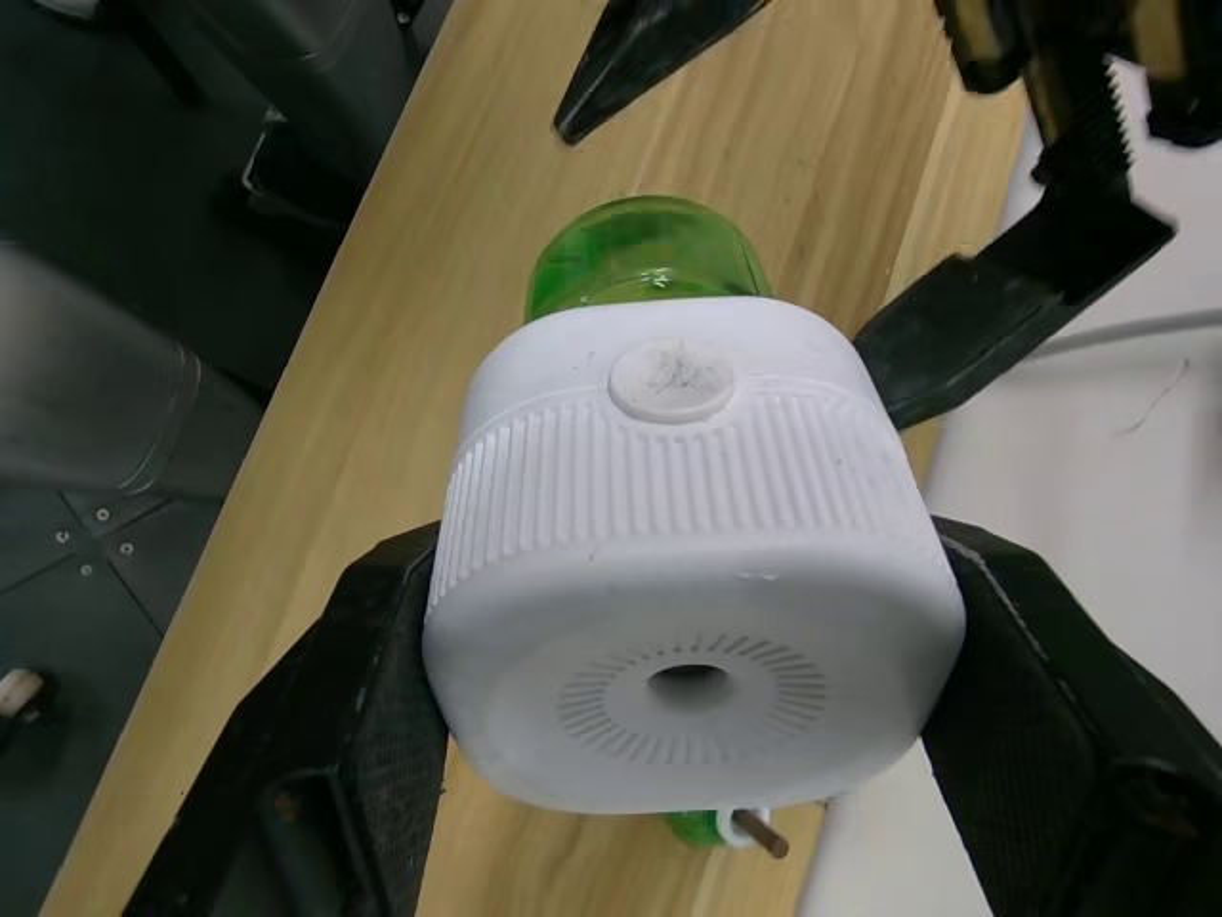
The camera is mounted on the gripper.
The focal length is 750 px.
How wide does the hand have to open to take the ribbed white heater at (x=697, y=610)?
Options: 0.024 m | 0.049 m
-> 0.049 m
Tell me the distance from the viewpoint to the ribbed white heater at (x=697, y=610).
Options: 0.032 m | 0.068 m | 0.015 m | 0.144 m
-> 0.068 m
